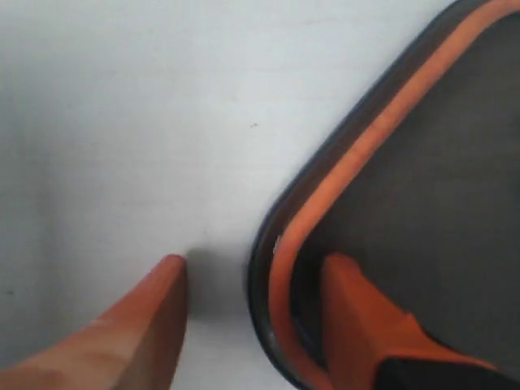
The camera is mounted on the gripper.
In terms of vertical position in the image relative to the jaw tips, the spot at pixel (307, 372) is further down.
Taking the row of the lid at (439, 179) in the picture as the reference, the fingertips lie below it.
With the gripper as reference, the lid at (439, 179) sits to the right.
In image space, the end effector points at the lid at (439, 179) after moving up.
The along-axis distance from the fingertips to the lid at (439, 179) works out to 0.9 in.
